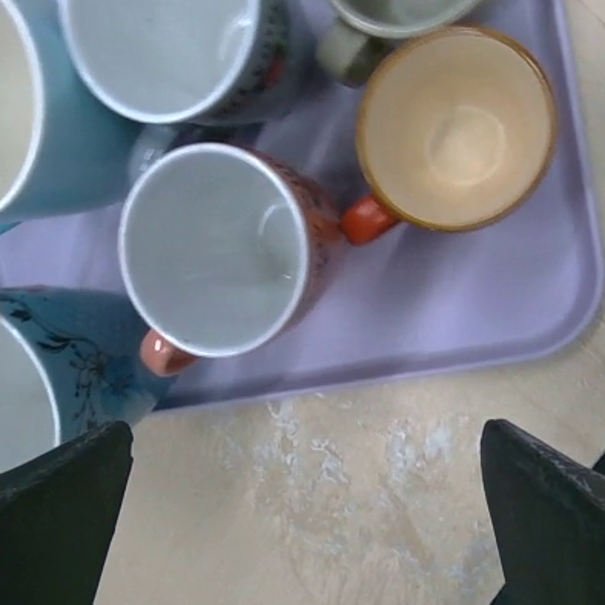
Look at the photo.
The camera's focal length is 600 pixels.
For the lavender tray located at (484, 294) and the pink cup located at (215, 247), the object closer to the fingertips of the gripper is the pink cup.
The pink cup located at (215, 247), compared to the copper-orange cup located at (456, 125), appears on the left side in the image.
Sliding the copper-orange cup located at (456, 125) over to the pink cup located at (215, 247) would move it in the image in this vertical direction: down.
